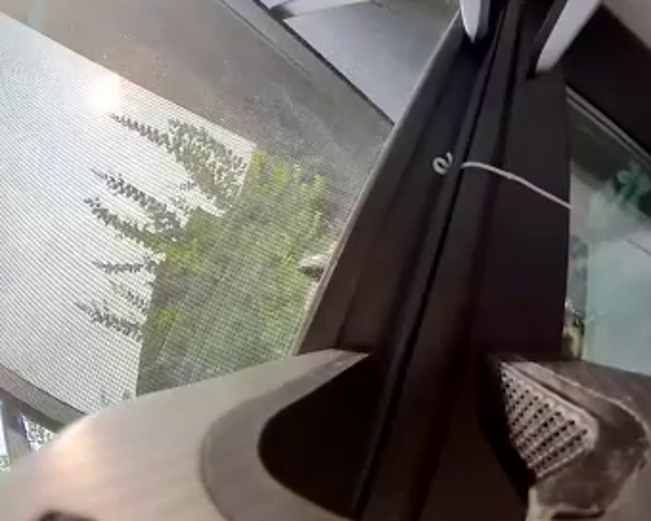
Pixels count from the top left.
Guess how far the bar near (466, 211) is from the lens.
Roughly 10.7 cm.
